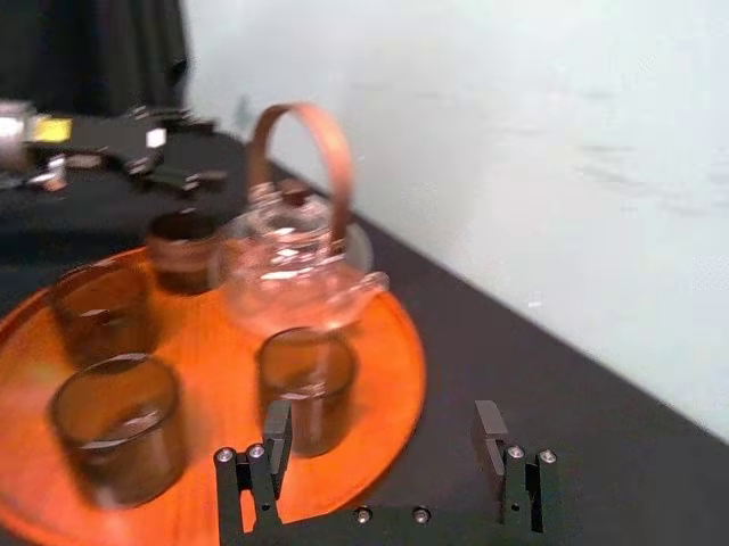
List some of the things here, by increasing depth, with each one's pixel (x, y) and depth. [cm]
- brown glass cup: [117, 423], 29.2 cm
- brown glass cup: [101, 312], 30.0 cm
- brown glass cup: [311, 370], 33.7 cm
- glass teapot: [293, 259], 35.3 cm
- round orange tray: [213, 360], 35.7 cm
- brown glass cup: [181, 247], 38.9 cm

